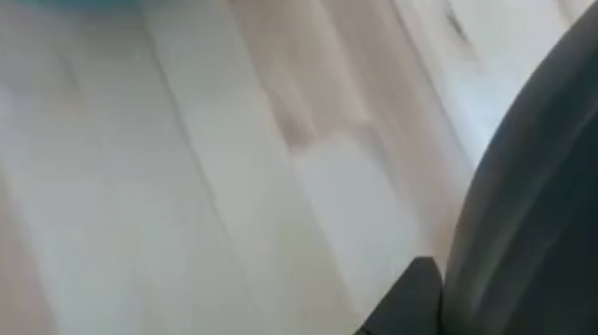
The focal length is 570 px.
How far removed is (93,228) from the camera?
28.8 centimetres

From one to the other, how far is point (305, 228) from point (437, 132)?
0.077 meters

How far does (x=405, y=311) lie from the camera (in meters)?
0.079

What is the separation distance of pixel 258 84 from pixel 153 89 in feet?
0.169

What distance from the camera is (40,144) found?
0.299 m

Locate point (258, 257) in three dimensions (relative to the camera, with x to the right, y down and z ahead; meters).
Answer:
(-0.018, 0.042, 0.271)

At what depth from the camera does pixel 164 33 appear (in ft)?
0.975

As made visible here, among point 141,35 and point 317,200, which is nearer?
point 317,200

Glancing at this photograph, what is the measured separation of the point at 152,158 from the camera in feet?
0.945

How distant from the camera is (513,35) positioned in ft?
0.869

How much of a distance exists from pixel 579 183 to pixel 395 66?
22.3cm

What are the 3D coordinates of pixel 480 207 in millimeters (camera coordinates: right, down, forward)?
(25, 5, 74)

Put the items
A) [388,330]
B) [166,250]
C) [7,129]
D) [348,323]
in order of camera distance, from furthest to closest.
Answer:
[7,129], [166,250], [348,323], [388,330]

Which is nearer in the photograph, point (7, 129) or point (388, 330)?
point (388, 330)

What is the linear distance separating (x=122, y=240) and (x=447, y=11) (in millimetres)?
192

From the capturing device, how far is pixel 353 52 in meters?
0.278

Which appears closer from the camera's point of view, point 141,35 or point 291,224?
point 291,224

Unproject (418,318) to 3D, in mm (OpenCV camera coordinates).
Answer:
(17, 21, 76)

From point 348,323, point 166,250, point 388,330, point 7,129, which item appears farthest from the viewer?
point 7,129

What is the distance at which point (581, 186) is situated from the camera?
0.056m

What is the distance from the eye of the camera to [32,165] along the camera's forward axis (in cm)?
29.8

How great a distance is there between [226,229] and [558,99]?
0.223 meters
